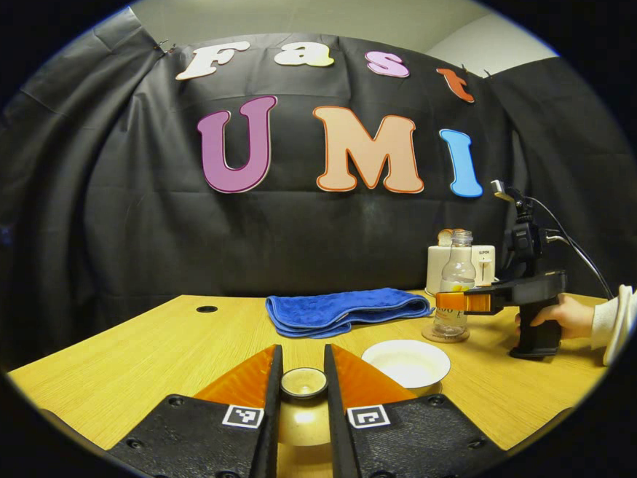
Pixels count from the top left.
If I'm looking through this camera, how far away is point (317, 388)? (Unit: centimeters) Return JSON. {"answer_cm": 9.8}
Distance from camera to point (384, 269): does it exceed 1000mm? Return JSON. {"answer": false}
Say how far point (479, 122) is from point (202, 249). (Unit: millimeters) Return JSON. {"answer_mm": 1223}
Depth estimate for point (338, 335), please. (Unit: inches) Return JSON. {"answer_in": 14.9}
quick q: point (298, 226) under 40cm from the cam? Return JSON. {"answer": false}
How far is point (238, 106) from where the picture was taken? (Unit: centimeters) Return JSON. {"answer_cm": 61.9}
